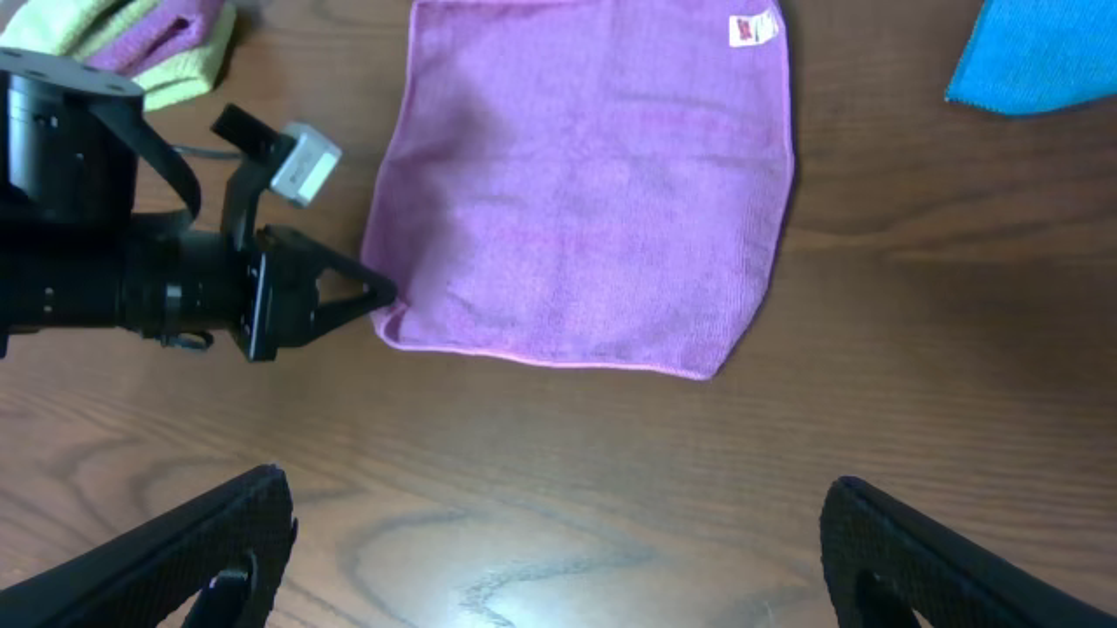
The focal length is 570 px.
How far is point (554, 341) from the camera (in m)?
0.36
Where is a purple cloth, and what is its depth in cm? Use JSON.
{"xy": [171, 28], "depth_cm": 52.7}
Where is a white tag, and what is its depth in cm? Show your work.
Location: (754, 28)
Opposite edges: (730, 33), (778, 24)
Apparent size = √((778 − 730)² + (33 − 24)²) = 49 px
Physical size ≈ 3.1 cm
Depth = focal length × physical size ÷ apparent size = 570 × 3.1 ÷ 49 = 36.1 cm
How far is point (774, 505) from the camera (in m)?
0.30
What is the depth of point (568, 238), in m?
0.38
